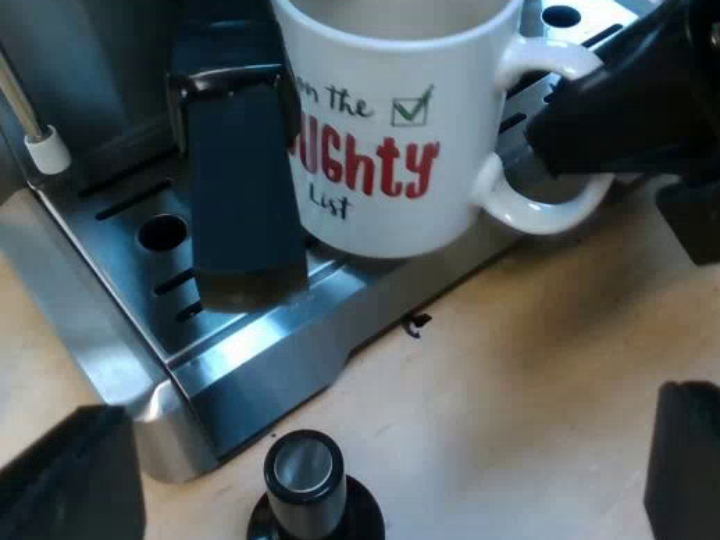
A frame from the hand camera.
The tamper near (314,525) lies at roughly 0.269 m from the camera.
Seen from the camera, the dark handle near (239,179) lies at a depth of 0.158 m.
Judging by eye, the point at (576,54) is 0.250 m from the camera.
Along the camera's viewing axis, the wooden table near (565,331) is 0.367 m out.
Between the point at (275,532) and the white mug near (399,81), the one lying at greater depth is the point at (275,532).
The distance from the camera to the point at (257,206) comes out to 0.154 m.
A string stretched from the dark handle near (239,179) to the white mug near (399,81) would measure 0.104 m.
In this photo, of the point at (50,444) and the point at (92,278), the more distant one is the point at (92,278).
